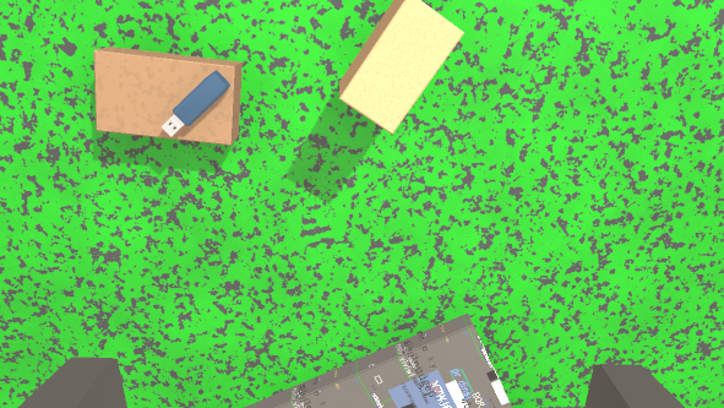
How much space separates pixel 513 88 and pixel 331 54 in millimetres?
119

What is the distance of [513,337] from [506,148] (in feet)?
0.482

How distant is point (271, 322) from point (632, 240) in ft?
0.872

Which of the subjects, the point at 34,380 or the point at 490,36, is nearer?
the point at 490,36

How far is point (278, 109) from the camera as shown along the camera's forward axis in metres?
0.358

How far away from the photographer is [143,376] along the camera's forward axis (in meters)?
0.423

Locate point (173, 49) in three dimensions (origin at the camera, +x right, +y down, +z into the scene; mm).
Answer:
(-117, -96, 343)

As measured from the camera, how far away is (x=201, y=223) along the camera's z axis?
383 millimetres

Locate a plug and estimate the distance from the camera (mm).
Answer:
(196, 102), 317 mm

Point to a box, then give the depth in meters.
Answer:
(398, 61), 0.285 meters

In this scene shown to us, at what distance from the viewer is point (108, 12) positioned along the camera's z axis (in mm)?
335

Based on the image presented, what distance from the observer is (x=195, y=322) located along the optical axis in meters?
0.409

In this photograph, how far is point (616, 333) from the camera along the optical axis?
0.425m

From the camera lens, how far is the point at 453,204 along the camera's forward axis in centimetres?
38.5

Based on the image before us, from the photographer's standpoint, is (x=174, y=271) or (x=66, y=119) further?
(x=174, y=271)

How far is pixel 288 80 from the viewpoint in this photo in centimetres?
35.2

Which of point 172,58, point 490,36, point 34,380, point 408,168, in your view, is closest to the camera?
point 172,58

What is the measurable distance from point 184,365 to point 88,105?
201 mm

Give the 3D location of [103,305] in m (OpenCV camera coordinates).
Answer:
(-0.187, 0.074, 0.401)
